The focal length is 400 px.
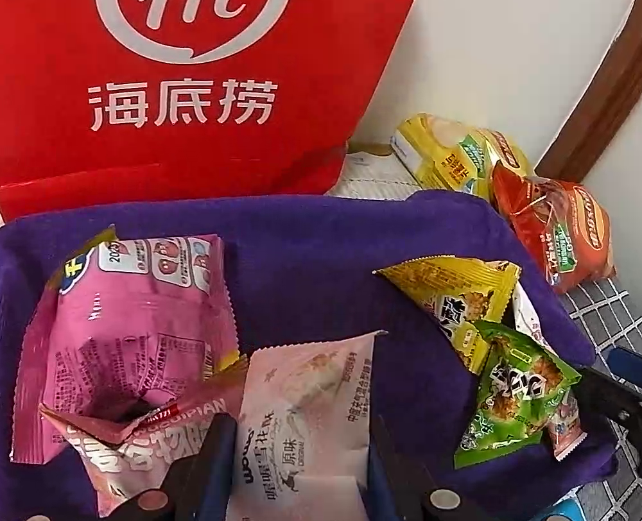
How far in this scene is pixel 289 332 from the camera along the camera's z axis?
8.21 inches

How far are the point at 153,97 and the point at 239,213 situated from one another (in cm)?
8.1

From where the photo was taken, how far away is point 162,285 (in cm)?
14.2

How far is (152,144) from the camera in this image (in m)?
0.19

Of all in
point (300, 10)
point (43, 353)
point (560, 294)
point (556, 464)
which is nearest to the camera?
point (43, 353)

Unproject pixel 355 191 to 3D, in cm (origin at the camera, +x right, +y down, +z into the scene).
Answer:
(2.9, -5.8, 32.5)

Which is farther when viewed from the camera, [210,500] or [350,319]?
[350,319]

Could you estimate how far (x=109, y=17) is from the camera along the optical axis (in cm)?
12.7

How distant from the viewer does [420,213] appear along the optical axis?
10.74 inches

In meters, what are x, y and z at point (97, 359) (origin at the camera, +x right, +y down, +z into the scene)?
(-0.077, 0.032, 0.117)

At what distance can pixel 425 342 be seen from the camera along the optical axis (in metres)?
0.23

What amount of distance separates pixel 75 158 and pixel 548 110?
0.58m

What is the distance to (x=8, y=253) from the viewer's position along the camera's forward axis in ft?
0.50

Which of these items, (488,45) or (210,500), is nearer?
(210,500)

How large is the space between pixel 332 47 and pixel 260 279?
13.5 centimetres

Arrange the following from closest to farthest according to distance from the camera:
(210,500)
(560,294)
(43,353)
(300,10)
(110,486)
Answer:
(210,500) → (110,486) → (43,353) → (300,10) → (560,294)

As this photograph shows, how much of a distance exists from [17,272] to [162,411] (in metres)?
0.11

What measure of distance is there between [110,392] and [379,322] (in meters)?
0.16

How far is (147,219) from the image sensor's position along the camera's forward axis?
19.5 centimetres

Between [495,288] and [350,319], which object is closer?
[495,288]

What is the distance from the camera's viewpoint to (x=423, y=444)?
18.7cm

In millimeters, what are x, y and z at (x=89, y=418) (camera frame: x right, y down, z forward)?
(-75, 49, 105)

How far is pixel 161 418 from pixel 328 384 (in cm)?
5.6
